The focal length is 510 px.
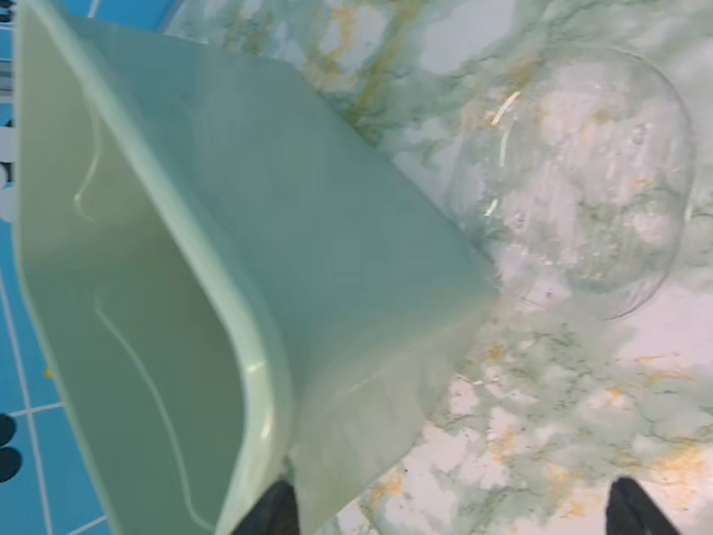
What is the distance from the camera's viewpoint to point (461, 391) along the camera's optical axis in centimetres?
37.0

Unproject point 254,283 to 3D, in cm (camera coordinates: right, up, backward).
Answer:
(-3.9, -0.5, -21.6)

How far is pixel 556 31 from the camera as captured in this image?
27.5 cm

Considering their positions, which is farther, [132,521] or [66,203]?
[66,203]

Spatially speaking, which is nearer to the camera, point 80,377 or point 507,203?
point 507,203

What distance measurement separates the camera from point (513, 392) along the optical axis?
0.336m

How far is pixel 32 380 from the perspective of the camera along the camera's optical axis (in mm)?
706

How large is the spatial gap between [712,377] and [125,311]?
1.492ft

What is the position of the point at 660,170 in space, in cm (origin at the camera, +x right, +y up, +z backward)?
(16.2, 4.8, -24.3)

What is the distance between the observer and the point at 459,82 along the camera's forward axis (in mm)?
332

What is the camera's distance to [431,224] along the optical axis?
34.4 centimetres

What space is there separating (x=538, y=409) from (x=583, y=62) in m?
0.205

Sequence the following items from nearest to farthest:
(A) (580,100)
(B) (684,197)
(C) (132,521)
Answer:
1. (B) (684,197)
2. (A) (580,100)
3. (C) (132,521)

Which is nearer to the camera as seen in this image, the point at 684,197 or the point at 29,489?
the point at 684,197

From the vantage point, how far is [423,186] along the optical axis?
370mm

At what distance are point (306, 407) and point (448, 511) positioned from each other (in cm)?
24.0

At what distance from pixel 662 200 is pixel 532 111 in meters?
0.092

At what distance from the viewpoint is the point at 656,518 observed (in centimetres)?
7.6

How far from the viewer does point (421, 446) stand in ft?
1.347

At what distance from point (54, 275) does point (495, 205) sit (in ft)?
1.286

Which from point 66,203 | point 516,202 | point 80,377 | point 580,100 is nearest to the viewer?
point 580,100

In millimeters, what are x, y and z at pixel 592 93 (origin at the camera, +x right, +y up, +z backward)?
(136, 93, -264)

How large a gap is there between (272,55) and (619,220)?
358mm
